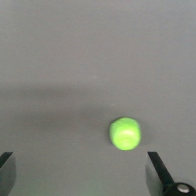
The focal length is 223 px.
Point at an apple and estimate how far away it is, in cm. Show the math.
Pixel: (124, 133)
Endpoints: (125, 117), (125, 150)
Span in the image = 150 - 117 = 33 px
Physical span: about 8.3 cm
Distance = focal length * physical span / span in the image = 223 * 8.3 / 33 = 56.1 cm
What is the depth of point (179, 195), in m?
0.099
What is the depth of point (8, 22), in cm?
52.7
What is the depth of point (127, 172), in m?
0.620
